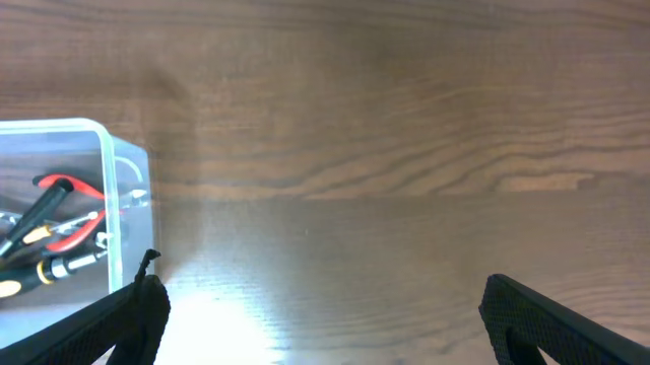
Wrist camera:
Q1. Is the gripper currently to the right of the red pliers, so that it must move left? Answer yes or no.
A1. Yes

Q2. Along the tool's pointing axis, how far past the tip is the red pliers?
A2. Around 9.1 inches

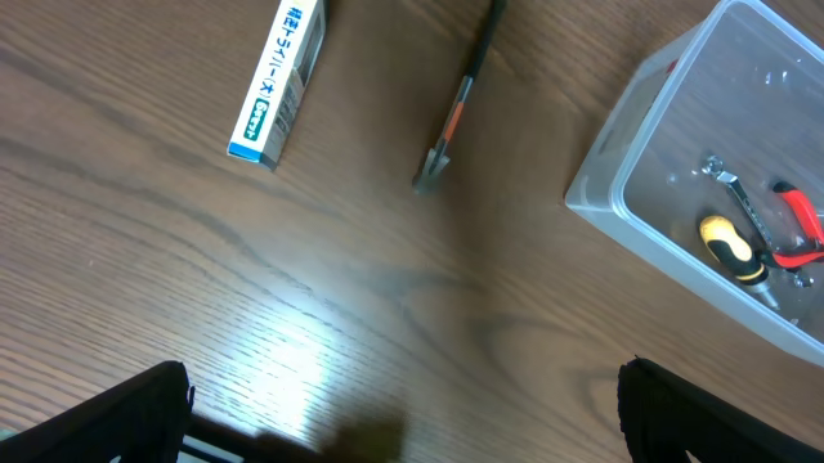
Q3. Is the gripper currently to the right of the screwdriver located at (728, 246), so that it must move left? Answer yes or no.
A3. No

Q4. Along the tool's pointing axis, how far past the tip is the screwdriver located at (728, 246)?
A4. Around 10.5 inches

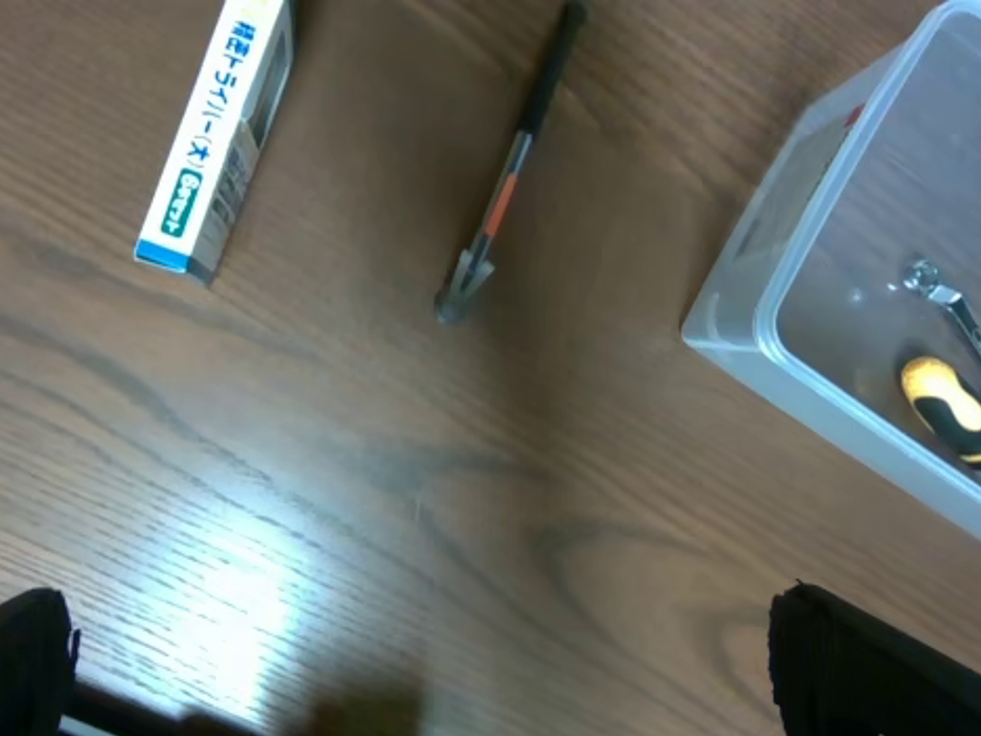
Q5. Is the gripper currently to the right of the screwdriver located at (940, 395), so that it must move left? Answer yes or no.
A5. No

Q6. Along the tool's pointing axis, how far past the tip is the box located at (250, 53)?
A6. Around 9.2 inches

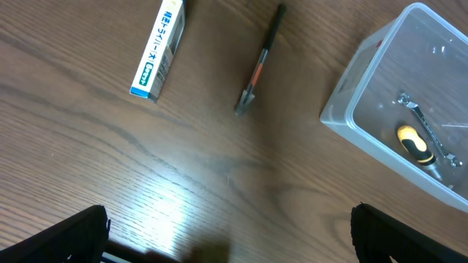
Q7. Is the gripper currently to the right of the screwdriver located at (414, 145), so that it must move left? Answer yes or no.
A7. No

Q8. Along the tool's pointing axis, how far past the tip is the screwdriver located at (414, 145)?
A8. Around 10.4 inches

